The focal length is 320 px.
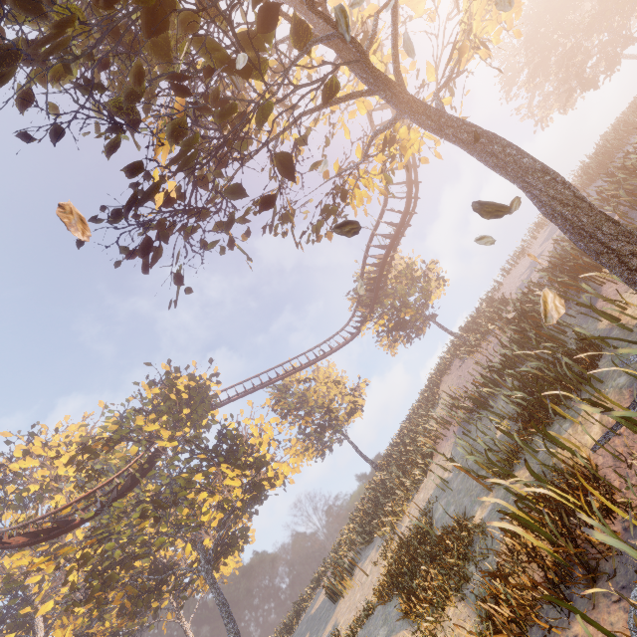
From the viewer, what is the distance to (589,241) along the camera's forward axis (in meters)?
4.54

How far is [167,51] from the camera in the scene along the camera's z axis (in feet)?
12.8

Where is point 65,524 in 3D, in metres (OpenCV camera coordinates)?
(-13.69, 11.11, 17.22)

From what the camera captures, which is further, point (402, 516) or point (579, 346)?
point (402, 516)

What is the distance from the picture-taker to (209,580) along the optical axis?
63.8 feet

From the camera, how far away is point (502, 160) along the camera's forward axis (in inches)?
191

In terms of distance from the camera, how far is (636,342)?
4969 mm

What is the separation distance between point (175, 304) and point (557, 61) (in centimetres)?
3441

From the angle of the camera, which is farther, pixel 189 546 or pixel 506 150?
pixel 189 546

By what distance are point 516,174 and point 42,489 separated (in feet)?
150

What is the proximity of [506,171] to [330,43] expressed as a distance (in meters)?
3.63

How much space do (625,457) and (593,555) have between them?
1.34 metres

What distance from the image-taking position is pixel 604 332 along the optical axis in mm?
7562

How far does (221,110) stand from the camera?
13.2ft

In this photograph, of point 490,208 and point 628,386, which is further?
point 628,386

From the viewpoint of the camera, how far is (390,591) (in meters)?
9.70

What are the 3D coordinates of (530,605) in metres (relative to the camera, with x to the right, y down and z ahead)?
(2.83, 3.84, 4.26)

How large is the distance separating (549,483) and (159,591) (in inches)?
1033

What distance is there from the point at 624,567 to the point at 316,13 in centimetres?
729

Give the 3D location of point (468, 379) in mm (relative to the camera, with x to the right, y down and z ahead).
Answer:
(9458, 3865, 20109)

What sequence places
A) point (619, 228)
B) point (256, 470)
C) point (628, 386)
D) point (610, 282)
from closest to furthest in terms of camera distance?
point (619, 228) → point (628, 386) → point (610, 282) → point (256, 470)

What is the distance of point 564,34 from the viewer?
24.8 meters

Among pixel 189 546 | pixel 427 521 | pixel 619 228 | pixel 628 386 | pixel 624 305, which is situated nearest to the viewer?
pixel 619 228
